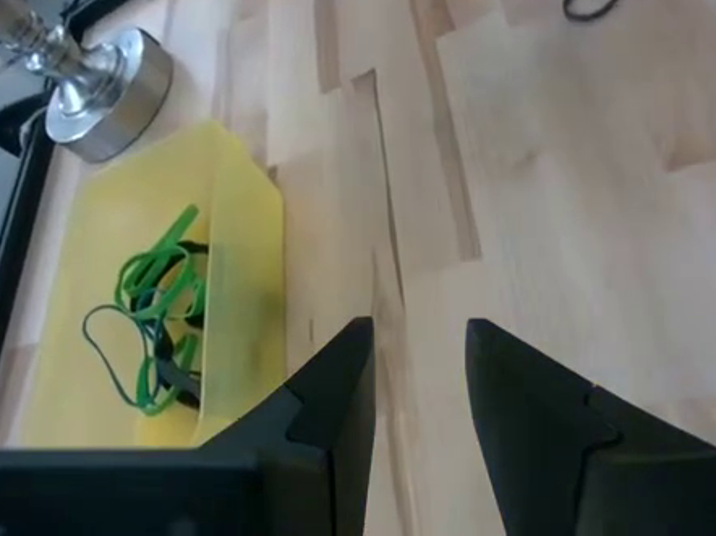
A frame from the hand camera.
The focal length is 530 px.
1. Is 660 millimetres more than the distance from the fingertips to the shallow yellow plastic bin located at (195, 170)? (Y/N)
Y
